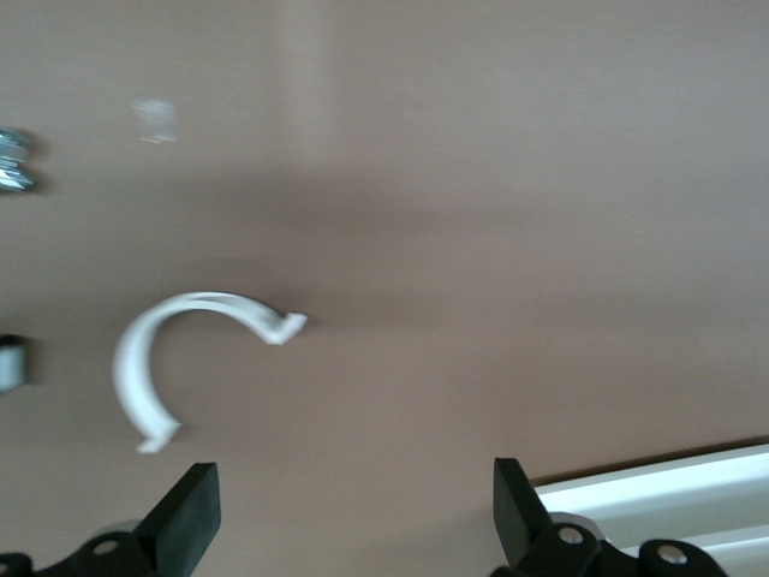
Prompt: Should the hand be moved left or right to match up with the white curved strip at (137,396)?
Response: Left

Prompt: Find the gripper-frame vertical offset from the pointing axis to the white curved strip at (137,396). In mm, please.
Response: Down by 55 millimetres

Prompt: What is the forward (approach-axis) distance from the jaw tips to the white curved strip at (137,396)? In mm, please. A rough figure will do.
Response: 257 millimetres

